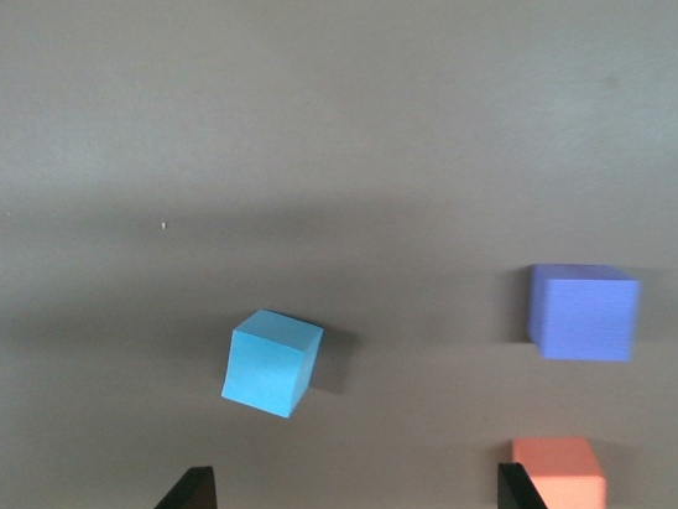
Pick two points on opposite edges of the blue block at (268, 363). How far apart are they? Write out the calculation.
Actual span ~ 7.9 cm
Opposite edges: (255, 407), (284, 316)
Span in the image = sqrt((284 - 255)**2 + (407 - 316)**2) = 96 px
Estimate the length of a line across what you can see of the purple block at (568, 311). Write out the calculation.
Actual span ~ 7.7 cm
Opposite edges: (529, 310), (636, 314)
Span in the image = sqrt((636 - 529)**2 + (314 - 310)**2) = 107 px
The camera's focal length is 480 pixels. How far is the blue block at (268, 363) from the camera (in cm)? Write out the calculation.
Distance from the camera = focal length * actual span / span in the image = 480 * 7.9 / 96 = 39.5 cm
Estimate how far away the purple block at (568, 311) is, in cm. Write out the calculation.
Distance from the camera = focal length * actual span / span in the image = 480 * 7.7 / 107 = 34.5 cm
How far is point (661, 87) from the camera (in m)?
0.35
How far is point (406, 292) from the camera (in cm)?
41.1
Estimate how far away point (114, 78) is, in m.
0.39
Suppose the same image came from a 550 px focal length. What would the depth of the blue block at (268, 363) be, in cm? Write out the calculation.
Distance from the camera = focal length * actual span / span in the image = 550 * 7.9 / 96 = 45.3 cm
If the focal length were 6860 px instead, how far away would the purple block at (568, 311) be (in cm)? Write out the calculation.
Distance from the camera = focal length * actual span / span in the image = 6860 * 7.7 / 107 = 493.7 cm
